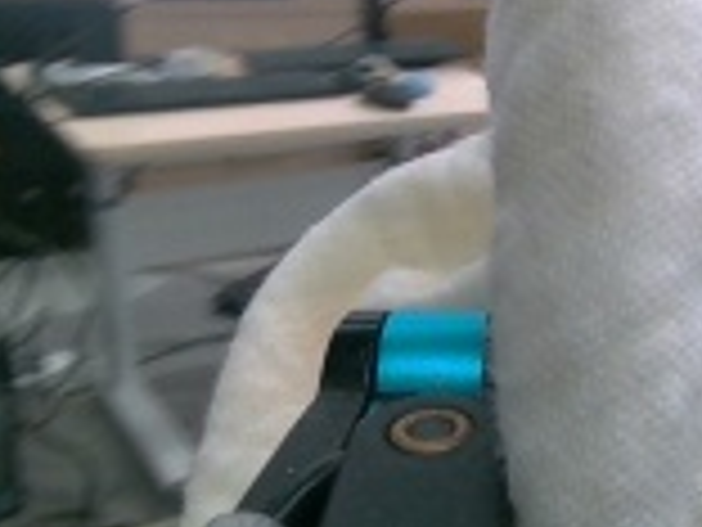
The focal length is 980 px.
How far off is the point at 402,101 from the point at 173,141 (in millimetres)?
403

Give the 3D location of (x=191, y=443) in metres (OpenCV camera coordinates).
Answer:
(-0.277, 0.328, 1.912)

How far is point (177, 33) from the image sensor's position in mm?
2180

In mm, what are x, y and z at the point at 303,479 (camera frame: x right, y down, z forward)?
(-3, 16, 77)

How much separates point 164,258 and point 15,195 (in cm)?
75.2

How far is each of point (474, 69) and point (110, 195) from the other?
729 millimetres

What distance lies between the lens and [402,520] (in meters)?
0.065

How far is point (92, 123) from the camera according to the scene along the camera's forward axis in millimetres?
1553

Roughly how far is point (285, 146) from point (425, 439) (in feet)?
4.849

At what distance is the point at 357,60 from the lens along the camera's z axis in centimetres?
190.5

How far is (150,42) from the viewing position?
2.155 metres

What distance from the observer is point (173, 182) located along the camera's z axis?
1.969 meters

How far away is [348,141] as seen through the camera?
5.154 feet

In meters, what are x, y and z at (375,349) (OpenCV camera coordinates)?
(0.003, 0.008, 0.091)

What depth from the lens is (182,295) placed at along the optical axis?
2.582m

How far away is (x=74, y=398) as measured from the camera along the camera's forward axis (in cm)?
209.5
